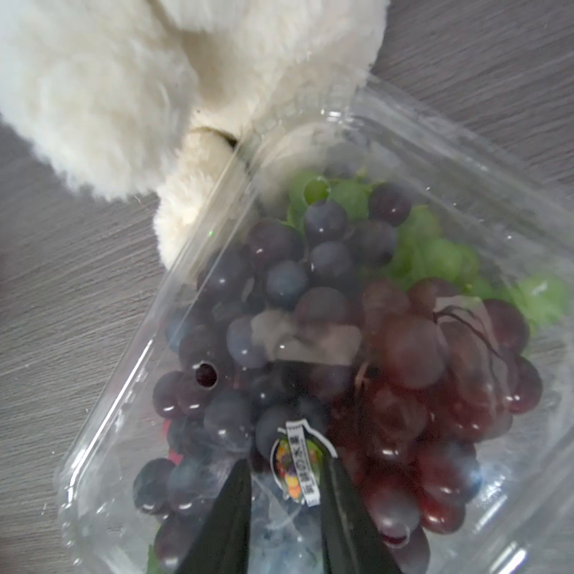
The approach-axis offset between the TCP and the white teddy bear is 29mm.
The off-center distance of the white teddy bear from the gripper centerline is 42mm left.
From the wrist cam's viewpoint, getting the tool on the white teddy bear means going up.
